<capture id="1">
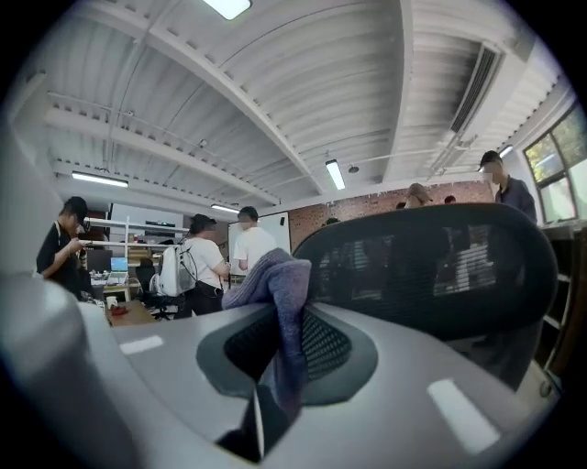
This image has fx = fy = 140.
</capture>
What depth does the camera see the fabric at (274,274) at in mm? Looks like 90 millimeters.
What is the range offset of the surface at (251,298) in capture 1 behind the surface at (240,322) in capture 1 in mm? The surface at (251,298) in capture 1 is 28 millimeters farther back.
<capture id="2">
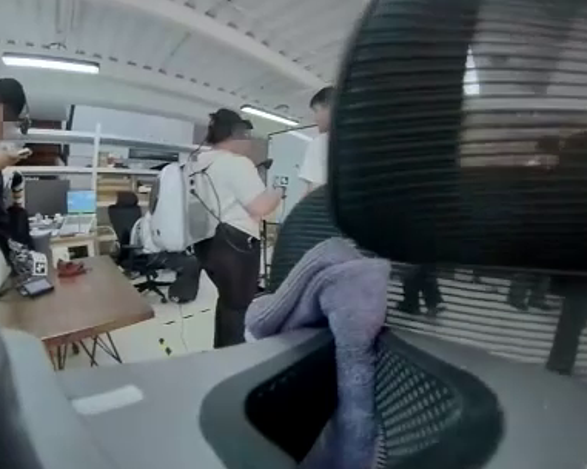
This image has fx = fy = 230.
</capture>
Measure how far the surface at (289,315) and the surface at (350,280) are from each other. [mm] Somewhere around 33 millimeters.
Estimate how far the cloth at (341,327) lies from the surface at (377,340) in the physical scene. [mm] The distance is about 17 millimeters.
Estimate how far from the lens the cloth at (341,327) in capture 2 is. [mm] About 90 millimeters.
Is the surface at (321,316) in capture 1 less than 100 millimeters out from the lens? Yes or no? yes
